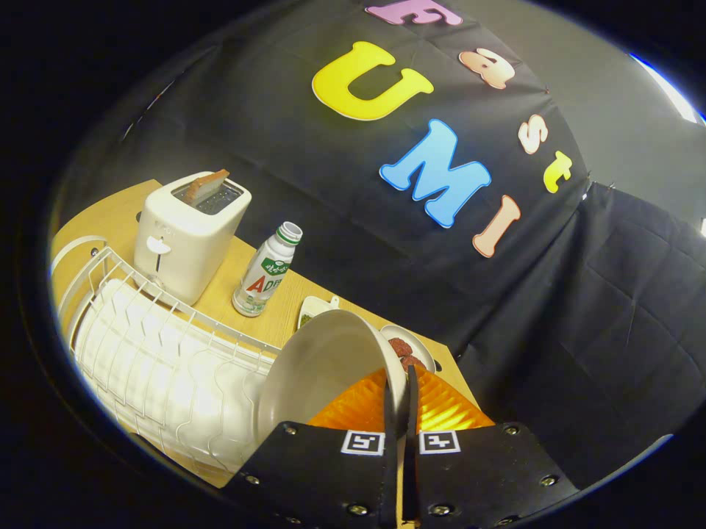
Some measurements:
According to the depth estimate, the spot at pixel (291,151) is 617 millimeters from the camera.
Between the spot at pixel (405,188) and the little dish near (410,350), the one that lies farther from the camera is the spot at pixel (405,188).
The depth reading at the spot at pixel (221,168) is 587 millimeters.
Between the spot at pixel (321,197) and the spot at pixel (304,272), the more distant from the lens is the spot at pixel (304,272).
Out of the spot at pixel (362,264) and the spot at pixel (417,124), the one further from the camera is the spot at pixel (362,264).
